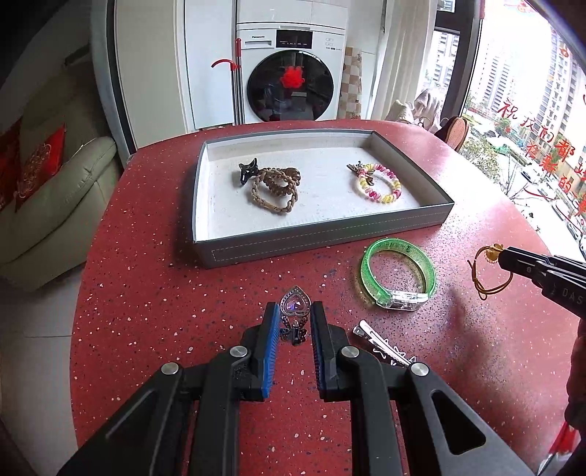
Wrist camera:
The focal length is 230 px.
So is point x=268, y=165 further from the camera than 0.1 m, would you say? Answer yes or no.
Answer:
Yes
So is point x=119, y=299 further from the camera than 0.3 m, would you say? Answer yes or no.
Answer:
No
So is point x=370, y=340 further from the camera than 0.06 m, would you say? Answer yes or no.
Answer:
Yes
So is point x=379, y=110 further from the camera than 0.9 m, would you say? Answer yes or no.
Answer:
Yes
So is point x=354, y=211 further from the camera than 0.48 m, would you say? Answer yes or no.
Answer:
No
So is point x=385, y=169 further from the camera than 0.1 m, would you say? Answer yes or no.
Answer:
Yes
